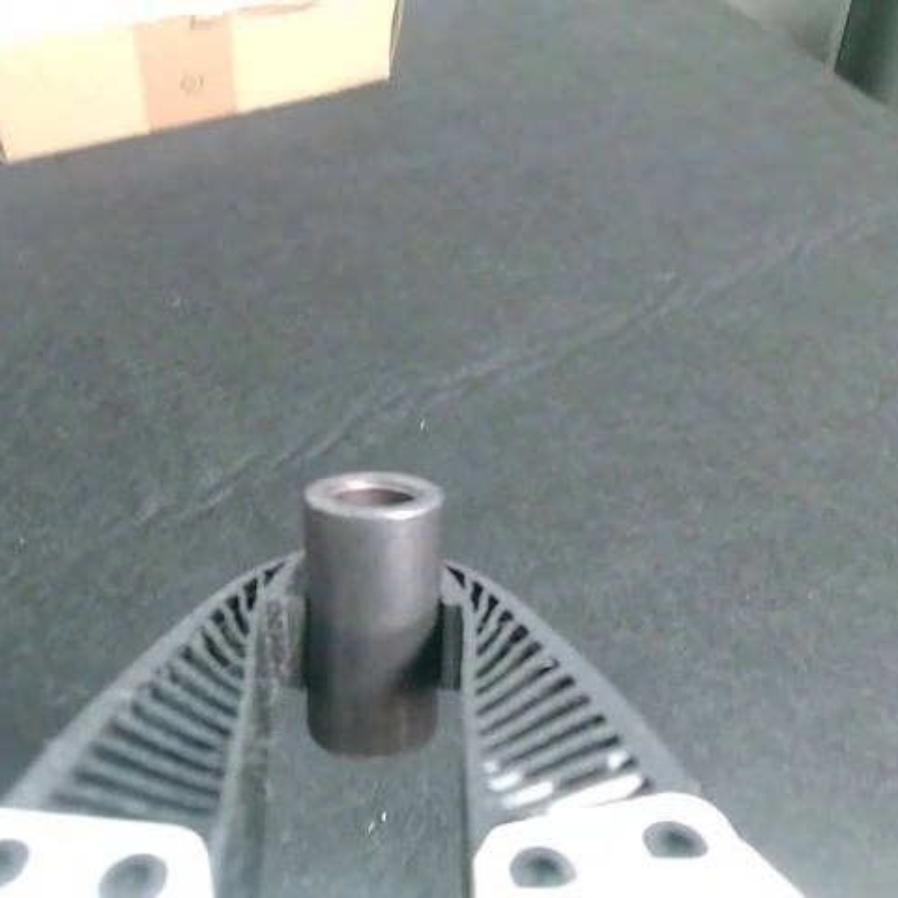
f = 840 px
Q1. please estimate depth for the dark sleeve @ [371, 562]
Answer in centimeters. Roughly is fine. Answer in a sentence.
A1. The dark sleeve @ [371, 562] lies at roughly 11 centimeters from the camera.

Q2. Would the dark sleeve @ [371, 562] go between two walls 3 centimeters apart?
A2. Yep

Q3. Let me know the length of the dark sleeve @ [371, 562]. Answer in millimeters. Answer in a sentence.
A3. Judging from the image, the dark sleeve @ [371, 562] is about 41 millimeters long.

